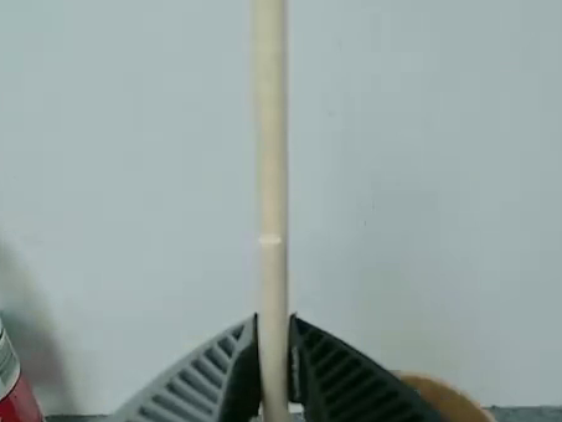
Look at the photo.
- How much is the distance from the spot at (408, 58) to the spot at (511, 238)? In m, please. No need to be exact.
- Looks like 0.15 meters.
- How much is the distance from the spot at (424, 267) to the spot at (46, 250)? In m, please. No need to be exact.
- Looks like 0.26 meters.
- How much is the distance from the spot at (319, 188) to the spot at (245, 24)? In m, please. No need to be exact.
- Looks like 0.11 meters.
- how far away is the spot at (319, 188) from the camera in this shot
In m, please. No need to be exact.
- About 0.36 meters.
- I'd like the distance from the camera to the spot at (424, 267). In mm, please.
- It's about 387 millimeters away.
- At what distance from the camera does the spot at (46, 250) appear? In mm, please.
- I'd say 393 millimeters.
